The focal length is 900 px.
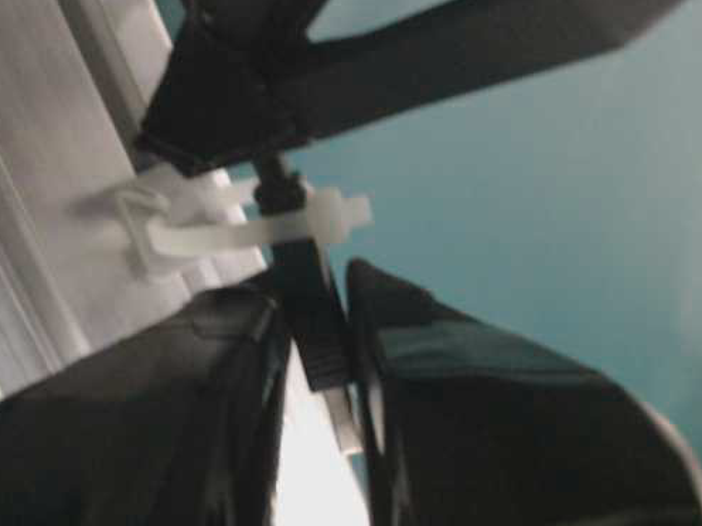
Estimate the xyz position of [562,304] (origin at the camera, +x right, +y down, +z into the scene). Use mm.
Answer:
(68, 13, 292)

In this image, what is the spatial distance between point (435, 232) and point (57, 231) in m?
0.124

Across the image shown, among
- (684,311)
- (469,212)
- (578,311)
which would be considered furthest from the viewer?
(684,311)

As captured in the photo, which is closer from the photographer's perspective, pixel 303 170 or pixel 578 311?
pixel 303 170

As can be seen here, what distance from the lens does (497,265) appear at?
0.897 ft

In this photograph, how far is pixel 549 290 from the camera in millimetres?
289

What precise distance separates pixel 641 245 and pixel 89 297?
8.49 inches

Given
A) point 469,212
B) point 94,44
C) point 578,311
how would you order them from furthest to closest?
point 578,311, point 469,212, point 94,44

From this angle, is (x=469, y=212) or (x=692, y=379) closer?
(x=469, y=212)

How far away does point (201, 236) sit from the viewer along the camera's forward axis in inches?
6.07

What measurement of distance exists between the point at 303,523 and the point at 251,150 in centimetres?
10.8

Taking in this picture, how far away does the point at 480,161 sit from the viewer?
269mm

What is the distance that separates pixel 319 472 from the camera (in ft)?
0.648

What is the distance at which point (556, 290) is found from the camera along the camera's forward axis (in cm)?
29.1

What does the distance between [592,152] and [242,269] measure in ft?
0.518

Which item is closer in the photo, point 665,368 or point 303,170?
point 303,170

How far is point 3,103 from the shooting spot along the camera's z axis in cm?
15.4

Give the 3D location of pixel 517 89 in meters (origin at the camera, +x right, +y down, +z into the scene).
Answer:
(0.052, -0.054, 0.279)

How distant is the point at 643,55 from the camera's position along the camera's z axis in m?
0.319

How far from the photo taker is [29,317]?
15.7 centimetres

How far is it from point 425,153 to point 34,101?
0.408 ft

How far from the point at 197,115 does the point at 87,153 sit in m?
0.060

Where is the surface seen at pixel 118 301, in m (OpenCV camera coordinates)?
(-0.043, 0.007, 0.168)
